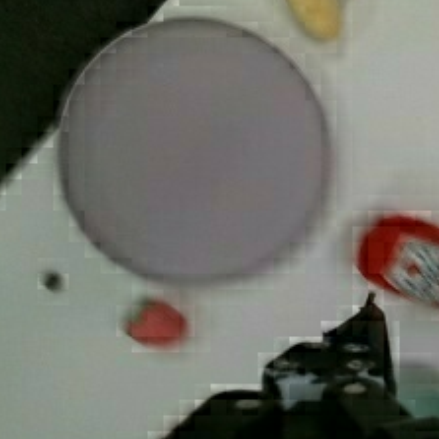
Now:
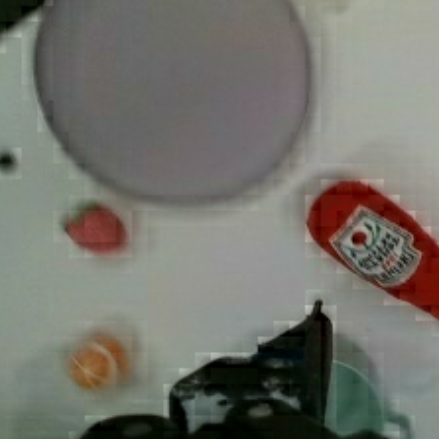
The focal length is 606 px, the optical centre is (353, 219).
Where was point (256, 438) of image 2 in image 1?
on the gripper
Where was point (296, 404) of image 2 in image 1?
on the gripper
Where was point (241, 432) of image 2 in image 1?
on the gripper
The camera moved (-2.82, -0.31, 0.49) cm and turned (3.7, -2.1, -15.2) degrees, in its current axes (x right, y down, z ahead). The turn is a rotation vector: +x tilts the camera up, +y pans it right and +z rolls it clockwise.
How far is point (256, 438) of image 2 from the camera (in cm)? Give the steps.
In image 1: it moves with the camera, so can't triangulate
Estimated depth ≈ 9.5 cm
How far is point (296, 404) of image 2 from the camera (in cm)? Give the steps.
In image 1: it moves with the camera, so can't triangulate
Estimated depth ≈ 11.1 cm
